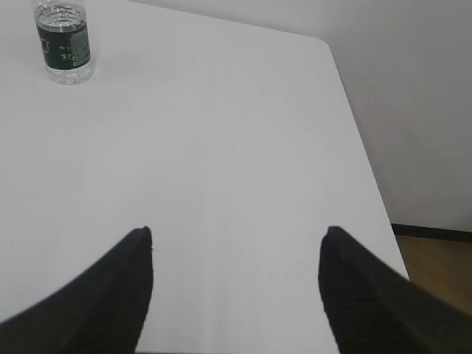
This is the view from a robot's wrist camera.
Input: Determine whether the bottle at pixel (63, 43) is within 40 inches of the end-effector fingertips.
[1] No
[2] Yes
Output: [2] Yes
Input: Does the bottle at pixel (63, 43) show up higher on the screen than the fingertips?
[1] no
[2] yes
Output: [2] yes
